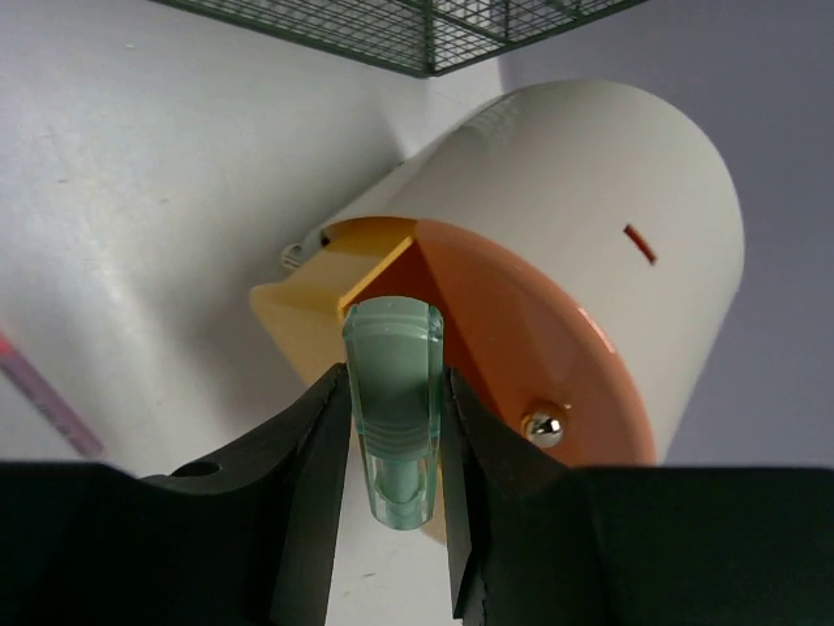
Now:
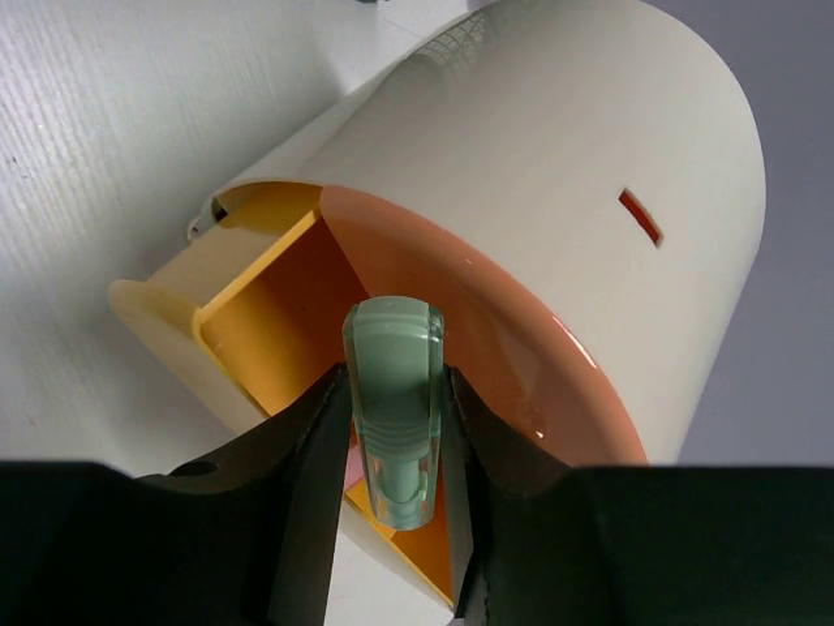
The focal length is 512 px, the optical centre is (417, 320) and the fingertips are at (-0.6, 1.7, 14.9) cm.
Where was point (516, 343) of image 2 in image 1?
[555, 331]
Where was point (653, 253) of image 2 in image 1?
[650, 270]
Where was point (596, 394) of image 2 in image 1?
[614, 373]
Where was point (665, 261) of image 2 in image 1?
[660, 276]
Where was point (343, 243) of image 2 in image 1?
[430, 260]
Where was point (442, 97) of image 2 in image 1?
[491, 156]
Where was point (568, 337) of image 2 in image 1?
[592, 327]
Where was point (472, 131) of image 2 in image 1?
[516, 181]
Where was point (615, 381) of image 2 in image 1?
[628, 364]
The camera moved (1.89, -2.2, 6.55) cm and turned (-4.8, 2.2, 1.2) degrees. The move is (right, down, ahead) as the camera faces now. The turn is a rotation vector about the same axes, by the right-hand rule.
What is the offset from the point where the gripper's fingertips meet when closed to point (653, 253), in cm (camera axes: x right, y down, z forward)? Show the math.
Match in image 1: (650, 270)
Lens distortion: small
Corrected for the turn = (650, 270) rotated by (4.8, -2.2, -1.2) degrees = (628, 223)
Disparity in y = 223 − 253 = -30 px
Pixels from centre = 223 − 320 = -97 px
Depth = (focal length × move down − pixels from centre × move ahead) / disparity = (512 × (-2.2) − (-97) × 6.55) / (-30) = (-1126.4 − (-635.35)) / (-30) = -491.05 / (-30) = 16.4 cm
Right of the camera = (x − centre x) × depth / focal length = (653 − 417) × 16.4 / 512 = 7.6 cm
Down from the camera = (y − centre y) × depth / focal length = (253 − 320) × 16.4 / 512 = -2.1 cm
From the fingertips = (right, down, depth) − fingertips = (7.6, -2.1, 16.4) − (-0.6, 1.7, 14.9) = (8.2, -3.8, 1.5) cm
Between the fingers? no
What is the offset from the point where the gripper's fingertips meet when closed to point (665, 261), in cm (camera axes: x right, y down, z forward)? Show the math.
Match in image 1: (660, 276)
Lens distortion: small
Corrected for the turn = (660, 276) rotated by (4.8, -2.2, -1.2) degrees = (637, 229)
Disparity in y = 229 − 261 = -32 px
Pixels from centre = 229 − 320 = -91 px
Depth = (focal length × move down − pixels from centre × move ahead) / disparity = (512 × (-2.2) − (-91) × 6.55) / (-32) = (-1126.4 − (-596.05)) / (-32) = -530.35 / (-32) = 16.6 cm
Right of the camera = (x − centre x) × depth / focal length = (665 − 417) × 16.6 / 512 = 8.0 cm
Down from the camera = (y − centre y) × depth / focal length = (261 − 320) × 16.6 / 512 = -1.9 cm
From the fingertips = (right, down, depth) − fingertips = (8.0, -1.9, 16.6) − (-0.6, 1.7, 14.9) = (8.6, -3.6, 1.7) cm
Between the fingers? no
